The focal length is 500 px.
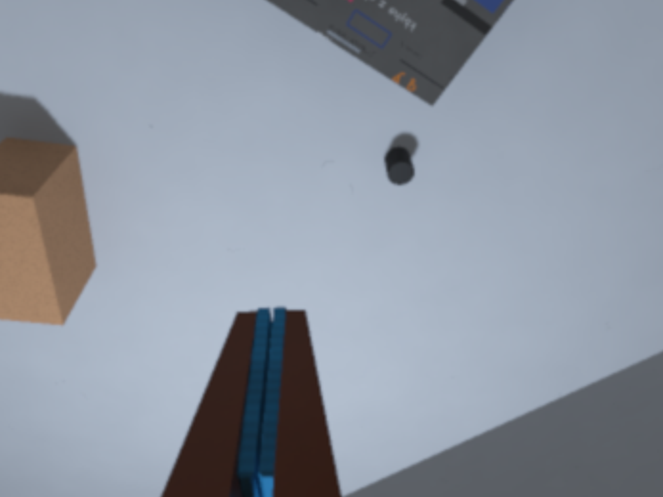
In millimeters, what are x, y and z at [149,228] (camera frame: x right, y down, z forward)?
(-150, -17, 416)

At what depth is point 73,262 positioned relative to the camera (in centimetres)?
38.8

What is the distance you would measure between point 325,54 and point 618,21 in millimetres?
189

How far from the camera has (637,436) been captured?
180.8 centimetres

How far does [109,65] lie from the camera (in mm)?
335

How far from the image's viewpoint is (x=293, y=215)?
0.410 m

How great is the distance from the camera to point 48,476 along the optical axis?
0.653 m

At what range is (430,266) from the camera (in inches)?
17.51

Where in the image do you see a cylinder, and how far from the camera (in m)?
(398, 165), 0.356 m

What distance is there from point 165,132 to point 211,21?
8.7cm

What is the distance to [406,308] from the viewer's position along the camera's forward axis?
476mm

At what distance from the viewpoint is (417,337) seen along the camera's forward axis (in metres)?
0.500

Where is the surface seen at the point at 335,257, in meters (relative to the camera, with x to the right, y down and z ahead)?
(0.003, 0.007, 0.437)
